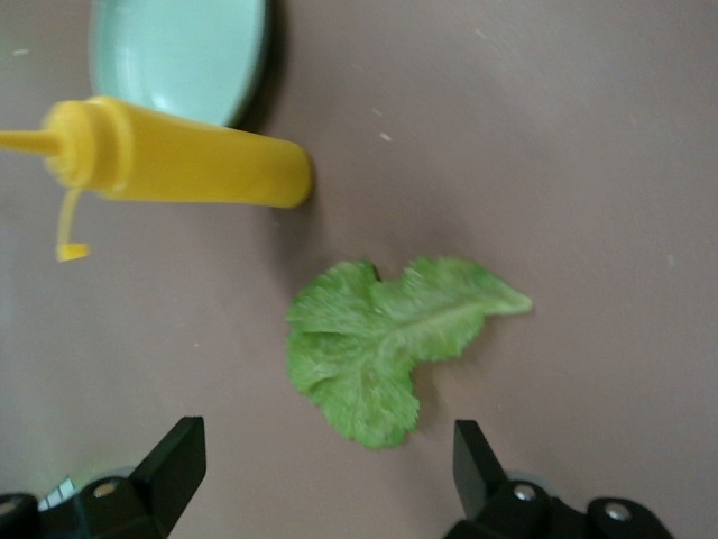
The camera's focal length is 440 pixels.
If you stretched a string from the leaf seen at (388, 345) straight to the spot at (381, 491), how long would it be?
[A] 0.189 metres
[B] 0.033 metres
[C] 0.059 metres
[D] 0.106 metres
[D] 0.106 metres
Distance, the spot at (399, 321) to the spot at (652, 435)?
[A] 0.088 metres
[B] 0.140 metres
[B] 0.140 metres
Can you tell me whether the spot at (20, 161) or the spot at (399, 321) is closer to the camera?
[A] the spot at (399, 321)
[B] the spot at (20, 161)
[A] the spot at (399, 321)
